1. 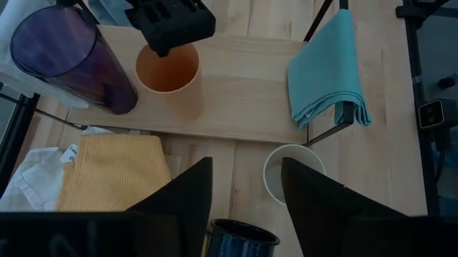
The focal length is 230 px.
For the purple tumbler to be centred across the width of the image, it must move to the right.
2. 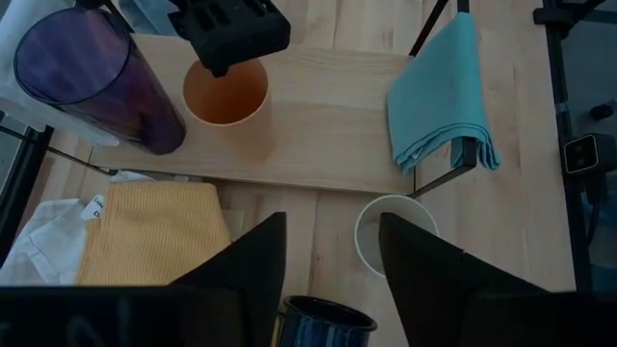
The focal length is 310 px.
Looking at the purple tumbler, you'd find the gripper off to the right in this shot.
